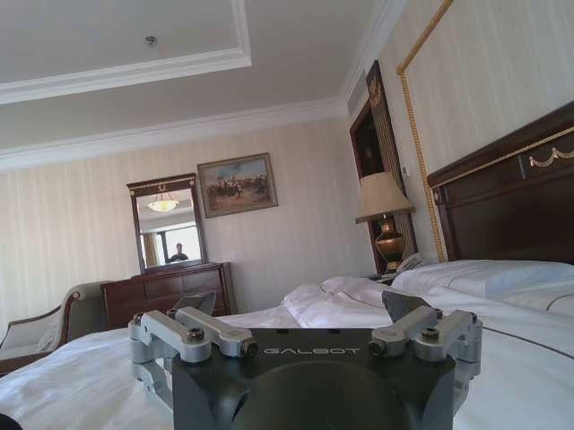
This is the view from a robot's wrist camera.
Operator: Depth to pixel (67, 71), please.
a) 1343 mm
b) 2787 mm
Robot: b
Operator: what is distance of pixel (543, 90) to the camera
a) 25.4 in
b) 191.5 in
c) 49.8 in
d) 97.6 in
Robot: c
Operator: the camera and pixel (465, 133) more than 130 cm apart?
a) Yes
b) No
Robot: a
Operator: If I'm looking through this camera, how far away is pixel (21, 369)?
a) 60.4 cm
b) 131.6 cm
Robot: b
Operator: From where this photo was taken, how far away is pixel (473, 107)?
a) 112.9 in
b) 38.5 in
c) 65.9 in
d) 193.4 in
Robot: c
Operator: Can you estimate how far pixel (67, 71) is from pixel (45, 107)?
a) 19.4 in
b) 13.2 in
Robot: a
